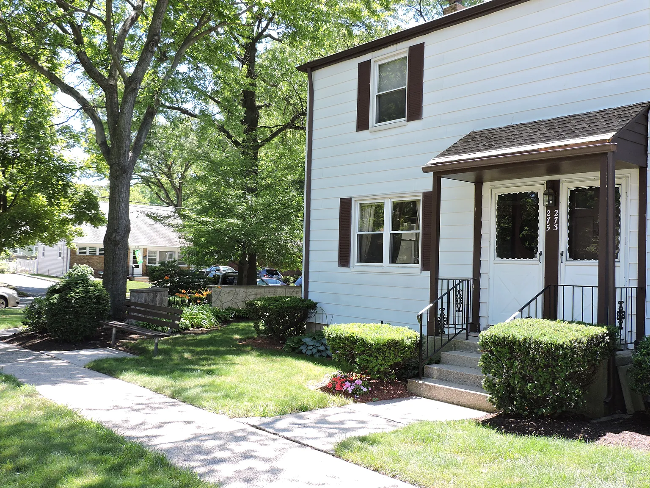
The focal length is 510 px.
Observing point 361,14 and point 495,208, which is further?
point 361,14

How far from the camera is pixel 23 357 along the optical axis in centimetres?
905

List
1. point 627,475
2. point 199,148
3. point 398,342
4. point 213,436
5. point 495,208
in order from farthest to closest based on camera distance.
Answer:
point 199,148, point 495,208, point 398,342, point 213,436, point 627,475

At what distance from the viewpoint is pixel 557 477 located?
13.1 ft

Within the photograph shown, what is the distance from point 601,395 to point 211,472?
456 cm

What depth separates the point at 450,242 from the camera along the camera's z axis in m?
9.03

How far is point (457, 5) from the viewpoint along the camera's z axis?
33.3ft

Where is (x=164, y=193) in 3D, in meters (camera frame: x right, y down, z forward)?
(-13.66, -4.31, 43.25)

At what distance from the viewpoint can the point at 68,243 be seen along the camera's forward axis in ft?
74.3

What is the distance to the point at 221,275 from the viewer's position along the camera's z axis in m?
23.0

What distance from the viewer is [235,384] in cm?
714

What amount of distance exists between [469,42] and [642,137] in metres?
3.50

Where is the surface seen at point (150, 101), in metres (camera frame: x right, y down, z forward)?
(-4.65, -3.81, 13.53)

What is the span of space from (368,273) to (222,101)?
8.92 m

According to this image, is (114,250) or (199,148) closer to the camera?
(114,250)

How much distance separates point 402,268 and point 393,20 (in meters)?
18.1

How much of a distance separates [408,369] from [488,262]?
2.32 m

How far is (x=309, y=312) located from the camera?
11.3m

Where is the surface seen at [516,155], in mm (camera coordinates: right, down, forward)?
(2544, -1172, 6734)

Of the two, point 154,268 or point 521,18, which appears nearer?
point 521,18

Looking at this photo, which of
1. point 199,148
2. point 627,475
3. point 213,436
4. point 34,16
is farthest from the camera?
point 199,148

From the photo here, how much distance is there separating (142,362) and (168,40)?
1040 centimetres

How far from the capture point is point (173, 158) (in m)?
37.0
